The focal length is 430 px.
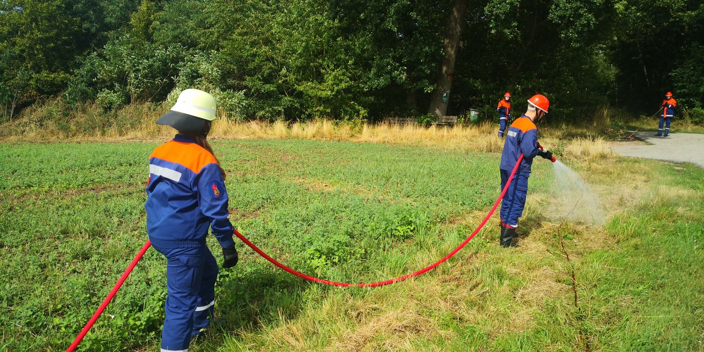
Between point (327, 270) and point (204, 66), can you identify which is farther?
point (204, 66)

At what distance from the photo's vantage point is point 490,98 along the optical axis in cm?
2356

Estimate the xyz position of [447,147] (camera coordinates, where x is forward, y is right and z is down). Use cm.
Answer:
(1622, 358, -107)

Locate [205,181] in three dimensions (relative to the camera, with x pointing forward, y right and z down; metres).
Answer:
(3.18, -1.08, 0.04)

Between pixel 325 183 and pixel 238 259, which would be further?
pixel 325 183

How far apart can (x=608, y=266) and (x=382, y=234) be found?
108 inches

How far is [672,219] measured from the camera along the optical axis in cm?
689

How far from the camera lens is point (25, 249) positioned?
17.1ft

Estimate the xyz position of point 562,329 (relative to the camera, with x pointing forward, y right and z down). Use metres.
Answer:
(3.90, 1.89, 1.38)

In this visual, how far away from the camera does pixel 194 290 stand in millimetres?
3346

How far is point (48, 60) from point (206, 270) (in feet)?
101

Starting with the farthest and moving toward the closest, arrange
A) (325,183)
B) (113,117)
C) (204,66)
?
(204,66)
(113,117)
(325,183)

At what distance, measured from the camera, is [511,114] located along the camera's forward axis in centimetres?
2261

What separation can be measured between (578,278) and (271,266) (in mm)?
3448

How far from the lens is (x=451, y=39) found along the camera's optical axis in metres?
20.9

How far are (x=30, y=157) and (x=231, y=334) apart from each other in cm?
1045

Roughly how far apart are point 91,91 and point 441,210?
22.5 metres

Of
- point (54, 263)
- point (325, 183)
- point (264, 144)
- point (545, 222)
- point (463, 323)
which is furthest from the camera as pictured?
point (264, 144)

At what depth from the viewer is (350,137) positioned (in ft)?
62.7

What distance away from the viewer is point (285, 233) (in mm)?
5902

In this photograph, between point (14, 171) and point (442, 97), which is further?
point (442, 97)

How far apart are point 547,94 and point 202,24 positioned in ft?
71.7

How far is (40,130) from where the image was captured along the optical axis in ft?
55.6
